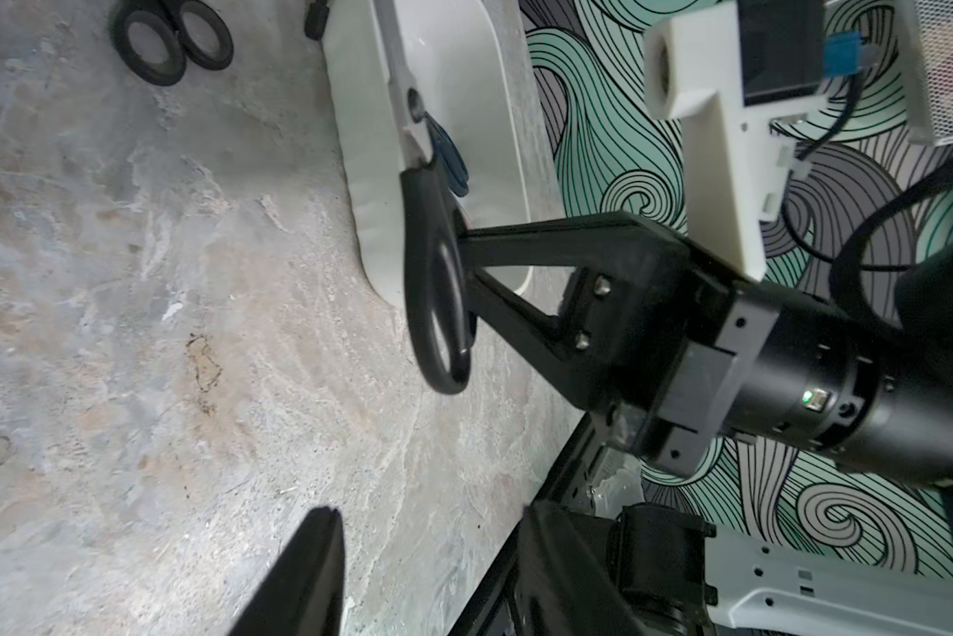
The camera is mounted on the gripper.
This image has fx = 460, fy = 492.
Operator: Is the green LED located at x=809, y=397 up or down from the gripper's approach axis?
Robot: down
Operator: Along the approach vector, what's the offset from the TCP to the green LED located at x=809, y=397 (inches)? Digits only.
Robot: 2.5
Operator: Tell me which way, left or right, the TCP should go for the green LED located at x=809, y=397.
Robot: right
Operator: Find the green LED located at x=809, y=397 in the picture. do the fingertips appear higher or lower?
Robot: lower
